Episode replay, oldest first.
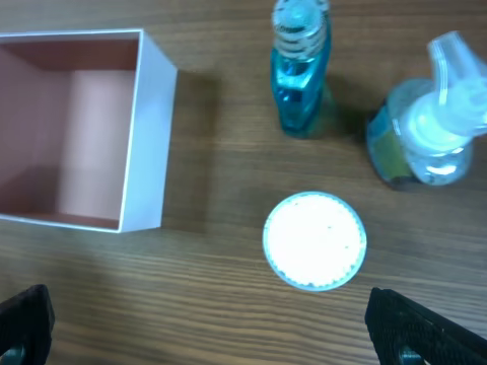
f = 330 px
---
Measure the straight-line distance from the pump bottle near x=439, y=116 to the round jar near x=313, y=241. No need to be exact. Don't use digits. Thirteen centimetres.
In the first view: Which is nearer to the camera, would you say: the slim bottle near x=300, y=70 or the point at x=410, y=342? The point at x=410, y=342.
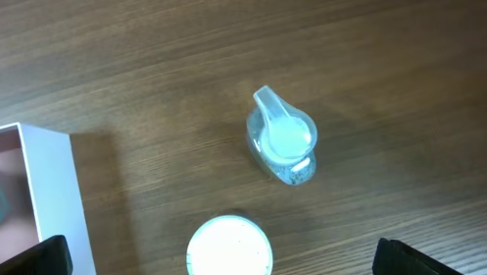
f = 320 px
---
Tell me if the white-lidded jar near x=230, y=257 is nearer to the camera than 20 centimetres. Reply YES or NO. NO.
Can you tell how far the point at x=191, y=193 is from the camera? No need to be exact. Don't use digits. Thirty-eight centimetres.
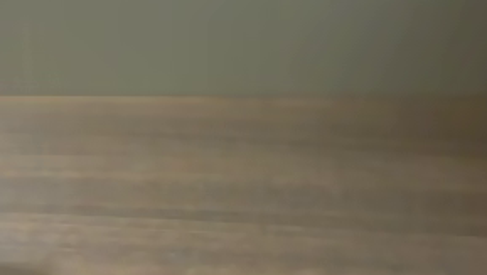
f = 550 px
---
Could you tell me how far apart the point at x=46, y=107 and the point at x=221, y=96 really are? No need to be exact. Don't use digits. Twenty centimetres.
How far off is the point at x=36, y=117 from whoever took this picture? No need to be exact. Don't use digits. Fifty-eight centimetres.
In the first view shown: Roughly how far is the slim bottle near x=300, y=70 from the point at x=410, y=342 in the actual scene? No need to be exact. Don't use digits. Eighteen centimetres.
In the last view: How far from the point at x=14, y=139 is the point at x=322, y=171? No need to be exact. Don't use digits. Thirty centimetres.
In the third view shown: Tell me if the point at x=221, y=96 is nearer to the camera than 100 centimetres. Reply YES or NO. YES.
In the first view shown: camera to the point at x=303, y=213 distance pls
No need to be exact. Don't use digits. Twenty-eight centimetres.
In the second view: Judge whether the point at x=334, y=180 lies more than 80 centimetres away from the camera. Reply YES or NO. NO.
